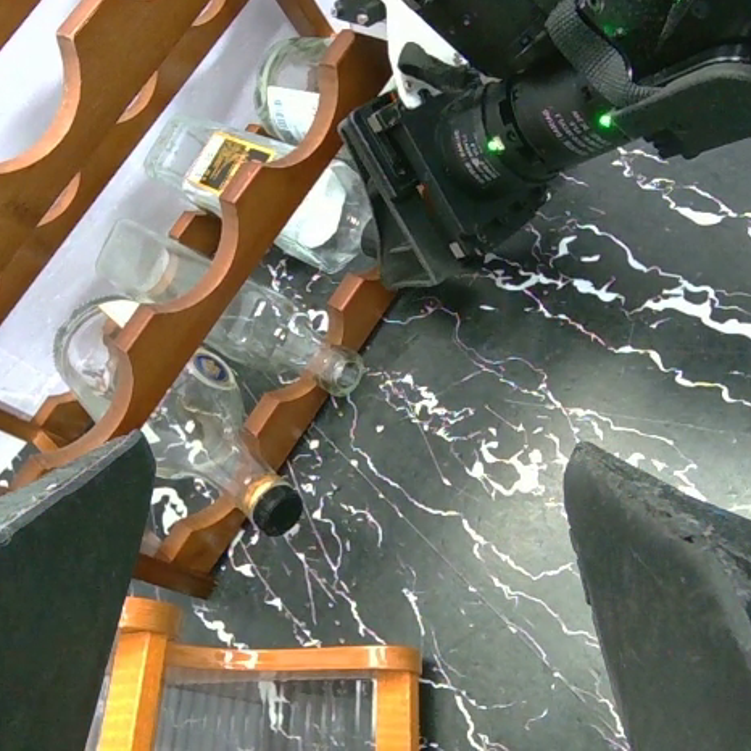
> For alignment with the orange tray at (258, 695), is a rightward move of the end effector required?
No
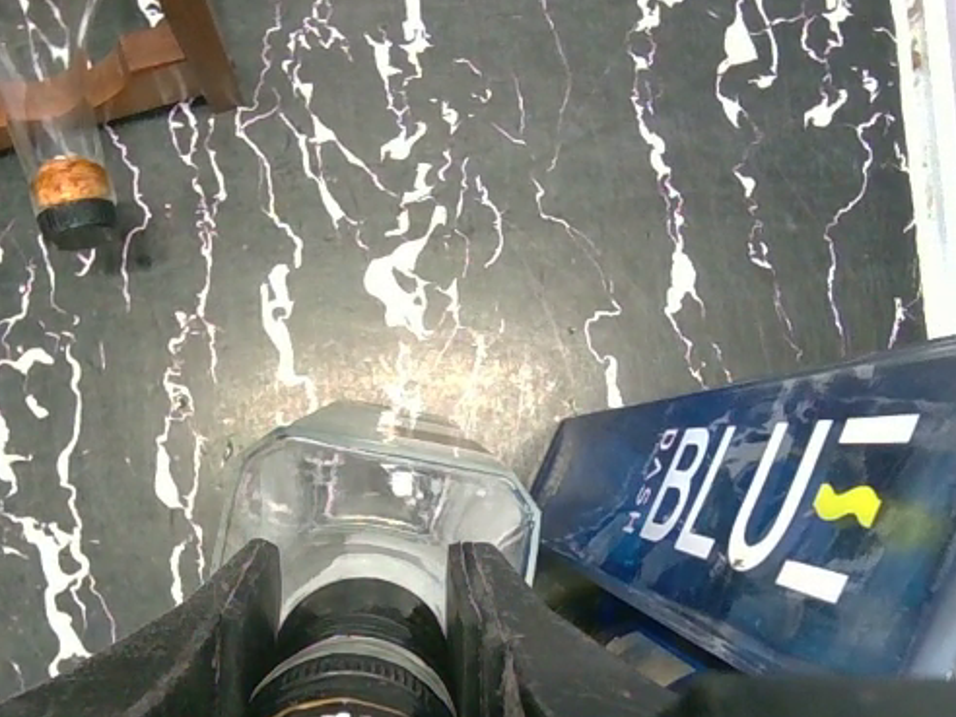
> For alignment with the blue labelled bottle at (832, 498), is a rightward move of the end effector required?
Yes
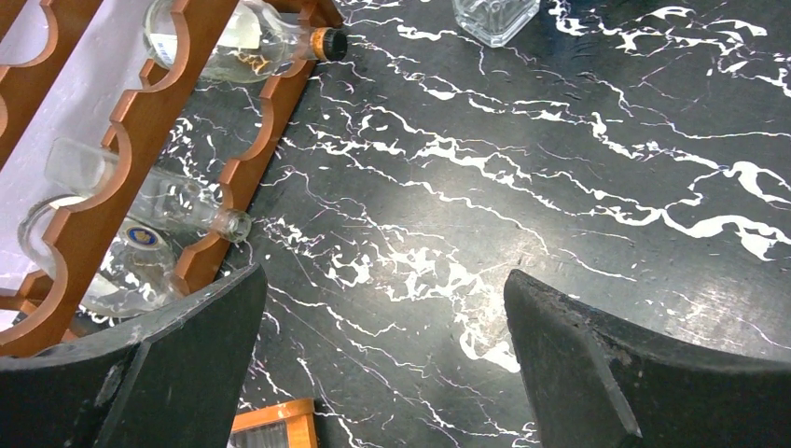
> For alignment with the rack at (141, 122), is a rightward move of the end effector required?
No
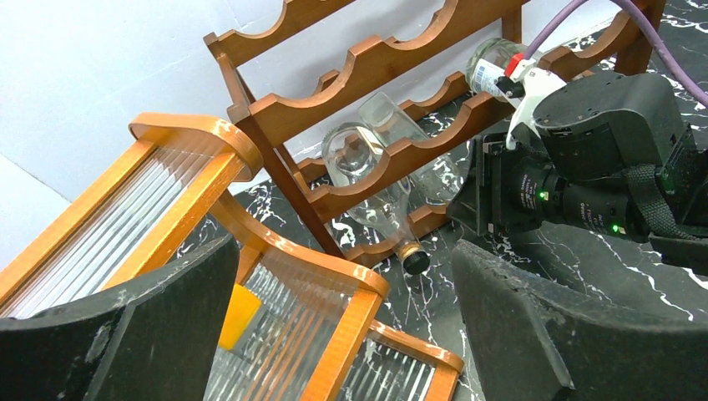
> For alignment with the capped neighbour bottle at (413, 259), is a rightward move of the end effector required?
Yes
